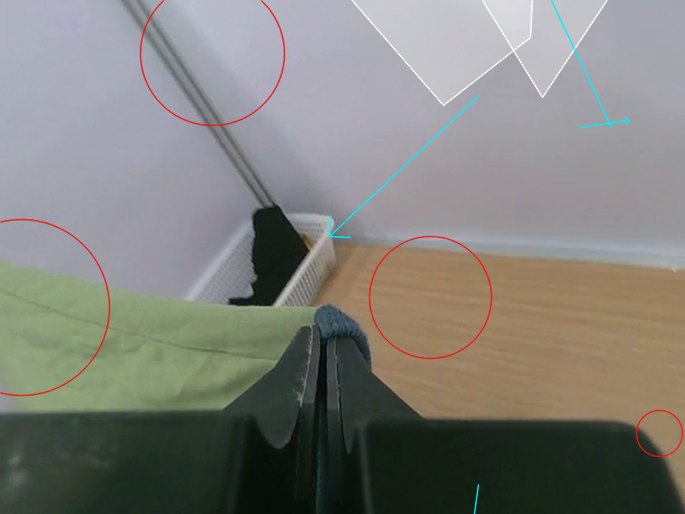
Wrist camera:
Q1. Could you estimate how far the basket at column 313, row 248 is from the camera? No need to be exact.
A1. 38 inches

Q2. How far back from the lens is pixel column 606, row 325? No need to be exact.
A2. 28 inches

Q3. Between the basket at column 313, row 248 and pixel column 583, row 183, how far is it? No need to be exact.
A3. 19 inches

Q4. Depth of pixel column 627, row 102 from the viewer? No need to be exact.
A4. 25 inches

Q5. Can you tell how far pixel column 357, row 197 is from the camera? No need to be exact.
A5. 40 inches

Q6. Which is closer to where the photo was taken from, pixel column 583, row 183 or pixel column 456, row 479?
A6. pixel column 456, row 479

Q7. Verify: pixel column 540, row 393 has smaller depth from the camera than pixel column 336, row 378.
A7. no

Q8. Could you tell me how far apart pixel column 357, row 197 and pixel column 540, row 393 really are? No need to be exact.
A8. 20 inches

